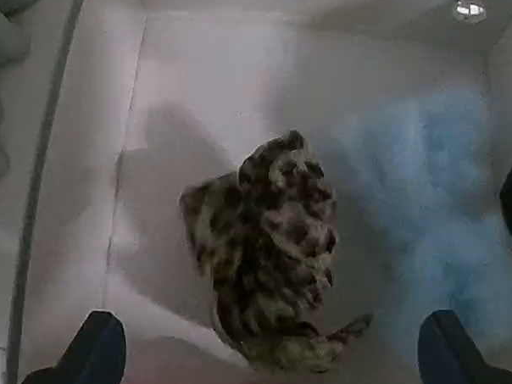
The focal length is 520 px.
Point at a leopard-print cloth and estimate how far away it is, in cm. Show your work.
Pixel: (262, 223)
Endpoints: (240, 169), (322, 371)
Apparent size = sqrt((322 - 240)^2 + (371 - 169)^2) = 218 px
Actual size ≈ 9.0 cm
Distance from the camera = focal length * actual size / apparent size = 520 * 9.0 / 218 = 21.5 cm
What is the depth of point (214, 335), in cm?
24.5
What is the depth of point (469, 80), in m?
0.28
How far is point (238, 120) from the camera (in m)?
0.27
